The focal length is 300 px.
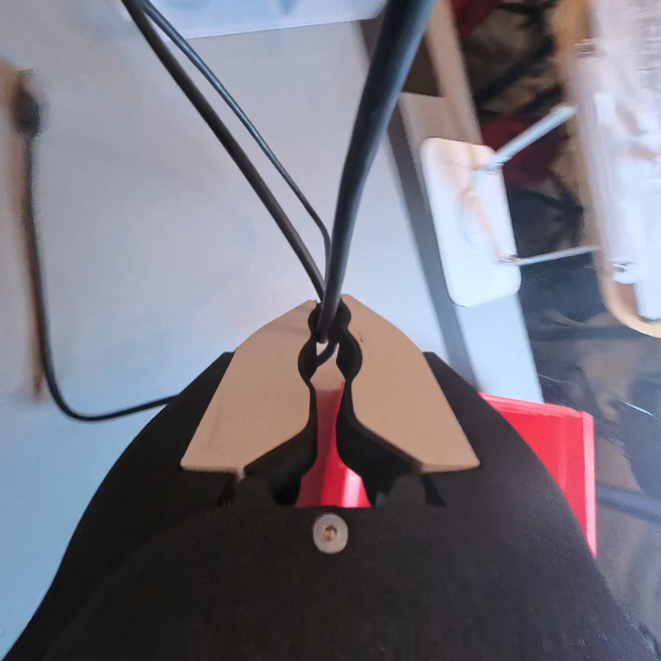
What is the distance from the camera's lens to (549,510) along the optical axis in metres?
0.057

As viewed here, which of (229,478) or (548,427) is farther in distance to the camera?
(548,427)

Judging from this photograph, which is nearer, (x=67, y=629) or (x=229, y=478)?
(x=67, y=629)

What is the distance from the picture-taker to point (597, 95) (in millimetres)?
250

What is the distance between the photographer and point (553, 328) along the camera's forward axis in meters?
1.833

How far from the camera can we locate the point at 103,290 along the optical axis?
202 mm

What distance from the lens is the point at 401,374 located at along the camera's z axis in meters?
0.087

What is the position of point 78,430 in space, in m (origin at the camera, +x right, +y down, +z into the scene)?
(-0.158, 0.063, 0.191)

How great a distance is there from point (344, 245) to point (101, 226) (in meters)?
0.201

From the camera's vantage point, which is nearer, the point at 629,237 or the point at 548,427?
the point at 629,237

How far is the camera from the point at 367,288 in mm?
320

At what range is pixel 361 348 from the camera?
0.320 feet

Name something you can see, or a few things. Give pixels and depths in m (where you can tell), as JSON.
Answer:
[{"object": "clear plastic bin", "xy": [267, 4]}, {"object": "red bin", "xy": [545, 449]}, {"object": "grey table", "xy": [128, 236], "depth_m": 0.210}]

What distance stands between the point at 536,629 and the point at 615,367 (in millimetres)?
3102

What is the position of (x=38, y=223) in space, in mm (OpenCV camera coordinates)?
(-183, -68, 186)

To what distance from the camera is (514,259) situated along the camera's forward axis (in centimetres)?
41.7

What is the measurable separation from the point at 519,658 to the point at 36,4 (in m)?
0.367

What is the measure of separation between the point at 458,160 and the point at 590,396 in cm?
234.5
